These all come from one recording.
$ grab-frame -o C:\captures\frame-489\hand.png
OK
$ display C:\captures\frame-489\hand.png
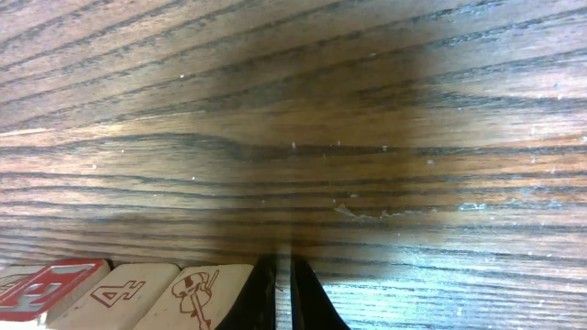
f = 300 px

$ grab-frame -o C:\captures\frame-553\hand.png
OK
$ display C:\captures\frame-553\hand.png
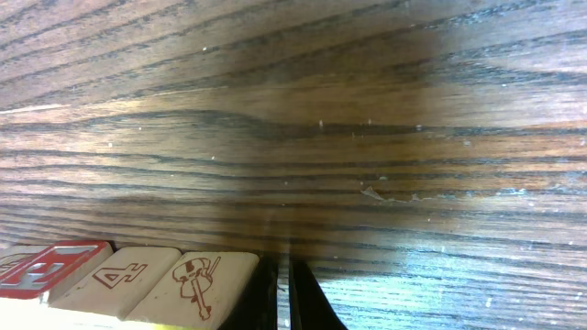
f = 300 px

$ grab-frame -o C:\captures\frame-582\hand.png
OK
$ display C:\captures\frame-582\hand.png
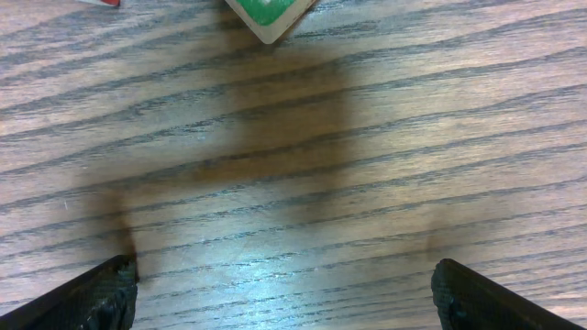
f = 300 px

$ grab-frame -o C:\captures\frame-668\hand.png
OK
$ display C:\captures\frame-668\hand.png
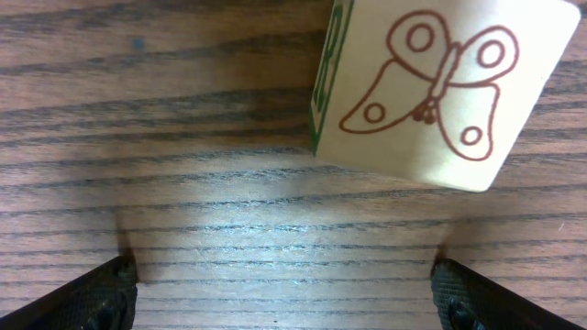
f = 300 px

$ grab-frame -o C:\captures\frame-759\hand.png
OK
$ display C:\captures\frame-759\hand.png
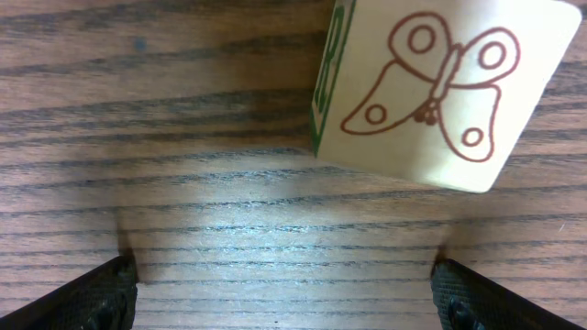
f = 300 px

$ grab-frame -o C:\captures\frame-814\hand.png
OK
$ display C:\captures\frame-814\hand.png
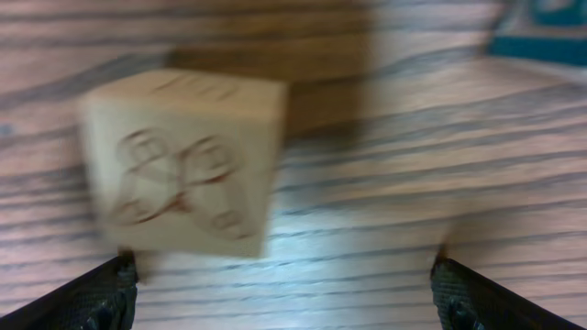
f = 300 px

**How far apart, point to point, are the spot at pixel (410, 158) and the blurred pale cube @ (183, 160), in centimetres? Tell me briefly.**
About 5.9 cm apart.

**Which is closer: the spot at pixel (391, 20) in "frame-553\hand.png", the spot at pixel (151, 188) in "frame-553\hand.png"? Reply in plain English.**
The spot at pixel (391, 20) in "frame-553\hand.png", by the look of it.

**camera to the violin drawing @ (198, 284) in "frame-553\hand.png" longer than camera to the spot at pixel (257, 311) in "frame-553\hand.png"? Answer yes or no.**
yes

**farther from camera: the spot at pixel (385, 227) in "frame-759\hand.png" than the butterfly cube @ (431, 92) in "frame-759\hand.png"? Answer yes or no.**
yes

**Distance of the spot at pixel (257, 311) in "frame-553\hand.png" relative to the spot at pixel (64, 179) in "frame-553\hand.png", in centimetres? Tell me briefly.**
Straight line: 9.4 cm.

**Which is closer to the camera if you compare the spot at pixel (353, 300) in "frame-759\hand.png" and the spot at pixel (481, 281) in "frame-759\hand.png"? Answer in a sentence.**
That would be the spot at pixel (481, 281) in "frame-759\hand.png".

